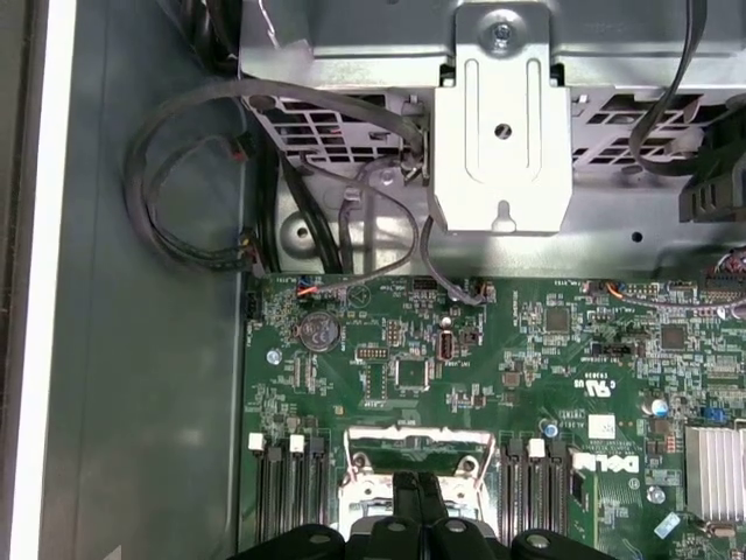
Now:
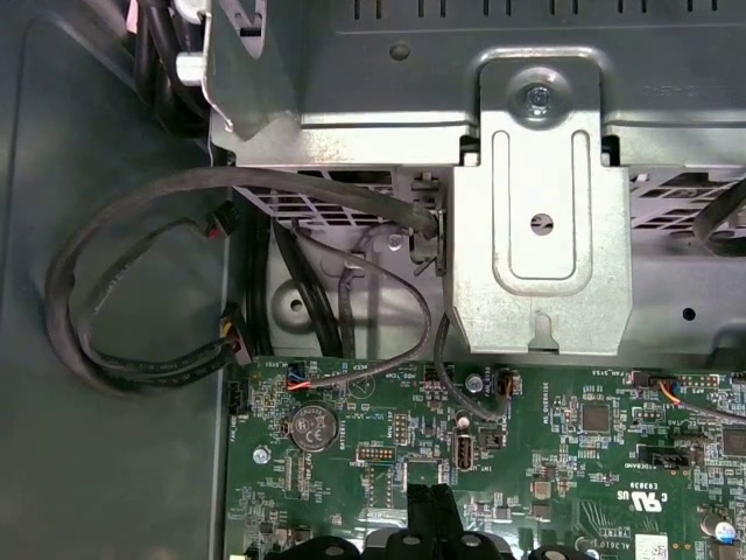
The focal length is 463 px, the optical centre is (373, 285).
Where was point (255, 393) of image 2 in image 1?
[268, 305]
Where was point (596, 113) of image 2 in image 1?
[545, 45]
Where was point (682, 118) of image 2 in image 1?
[611, 48]
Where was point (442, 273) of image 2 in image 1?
[427, 181]
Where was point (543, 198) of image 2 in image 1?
[504, 112]
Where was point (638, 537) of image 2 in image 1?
[590, 417]
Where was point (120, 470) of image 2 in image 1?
[169, 333]
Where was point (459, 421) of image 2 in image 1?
[443, 321]
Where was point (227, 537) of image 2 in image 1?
[245, 427]
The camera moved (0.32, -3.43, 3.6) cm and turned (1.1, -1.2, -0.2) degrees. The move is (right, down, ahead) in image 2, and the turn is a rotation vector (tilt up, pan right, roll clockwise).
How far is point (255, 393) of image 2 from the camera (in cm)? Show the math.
Same point in image 1: (268, 305)
Lens distortion: small
With the camera's turn undone = (268, 305) rotated by (-1.1, 1.2, 0.2) degrees = (278, 313)
Shift in y = 313 − 393 = -80 px
Pixels from centre = 313 − 285 = 28 px
Depth = (focal length × move down − pixels from centre × move ahead) ÷ shift = (463 × (-3.43) − 28 × 3.6) ÷ (-80) = (-1588.09 − 100.8) ÷ (-80) = -1688.89 ÷ (-80) = 21.1 cm
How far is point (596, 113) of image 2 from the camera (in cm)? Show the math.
Same point in image 1: (545, 45)
Lens distortion: small
With the camera's turn undone = (545, 45) rotated by (-1.1, 1.2, 0.2) degrees = (555, 55)
Shift in y = 55 − 113 = -58 px
Pixels from centre = 55 − 285 = -230 px
Depth = (focal length × move down − pixels from centre × move ahead) ÷ shift = (463 × (-3.43) − (-230) × 3.6) ÷ (-58) = (-1588.09 − (-828)) ÷ (-58) = -760.09 ÷ (-58) = 13.1 cm
